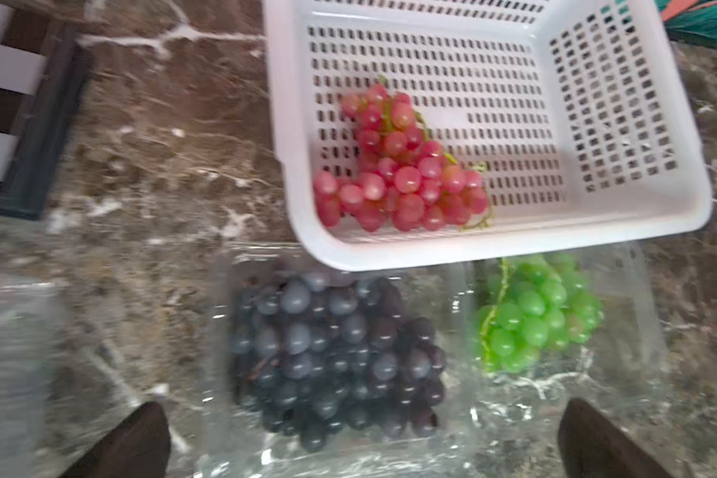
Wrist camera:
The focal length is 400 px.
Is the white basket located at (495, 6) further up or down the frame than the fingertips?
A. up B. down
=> A
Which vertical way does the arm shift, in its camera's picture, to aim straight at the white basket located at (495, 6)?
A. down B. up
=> B
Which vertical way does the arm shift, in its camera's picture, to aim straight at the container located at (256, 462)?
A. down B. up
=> A
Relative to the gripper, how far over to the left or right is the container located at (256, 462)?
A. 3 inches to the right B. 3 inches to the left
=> B
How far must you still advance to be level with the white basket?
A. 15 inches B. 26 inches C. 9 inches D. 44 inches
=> A
